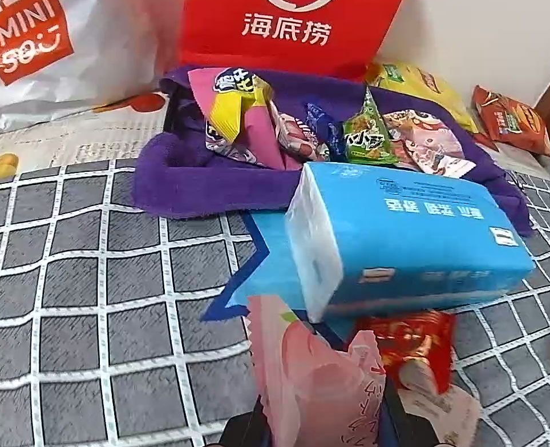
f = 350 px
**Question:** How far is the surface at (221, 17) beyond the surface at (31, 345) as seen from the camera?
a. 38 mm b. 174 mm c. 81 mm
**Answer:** b.

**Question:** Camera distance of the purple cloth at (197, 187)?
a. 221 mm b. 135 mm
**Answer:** a.

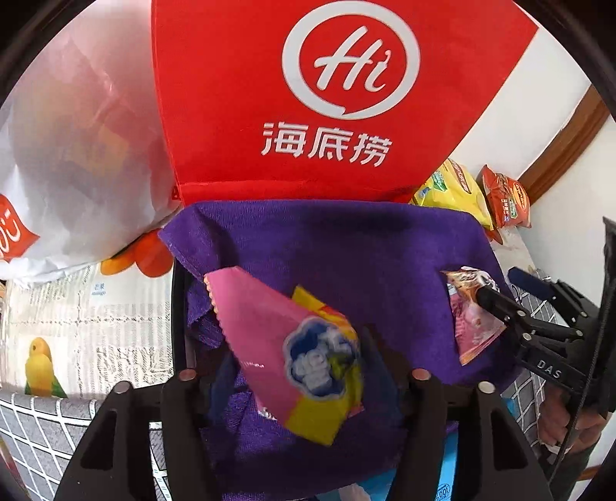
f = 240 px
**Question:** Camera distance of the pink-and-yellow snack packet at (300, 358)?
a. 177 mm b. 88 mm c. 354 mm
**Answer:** b.

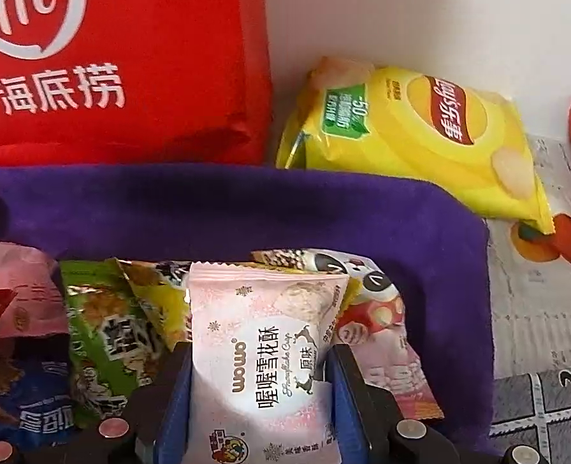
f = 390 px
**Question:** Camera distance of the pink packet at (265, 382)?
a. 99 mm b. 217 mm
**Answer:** a.

